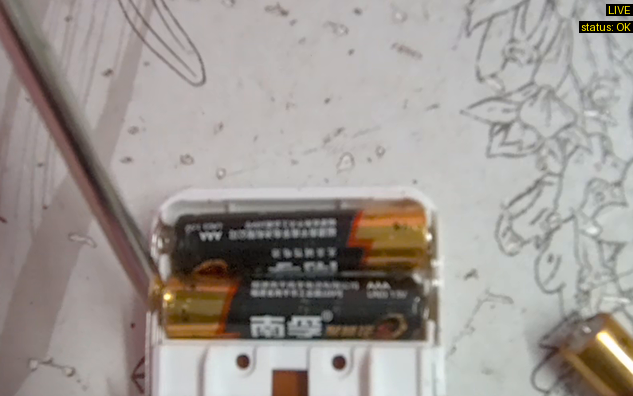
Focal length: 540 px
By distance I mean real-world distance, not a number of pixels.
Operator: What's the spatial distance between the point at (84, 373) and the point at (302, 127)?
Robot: Going straight from the point at (84, 373) to the point at (302, 127) covers 62 millimeters.
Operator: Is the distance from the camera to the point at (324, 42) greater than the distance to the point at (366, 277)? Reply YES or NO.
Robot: YES
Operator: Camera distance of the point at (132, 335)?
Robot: Seen from the camera, the point at (132, 335) lies at a depth of 102 millimeters.
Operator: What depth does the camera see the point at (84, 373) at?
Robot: The distance between the lens and the point at (84, 373) is 101 millimeters.
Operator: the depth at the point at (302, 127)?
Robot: The z-distance from the camera to the point at (302, 127) is 108 millimeters.
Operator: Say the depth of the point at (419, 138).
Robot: The estimated depth of the point at (419, 138) from the camera is 107 millimeters.
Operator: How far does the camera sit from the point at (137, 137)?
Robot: The camera sees the point at (137, 137) at a depth of 109 millimeters.
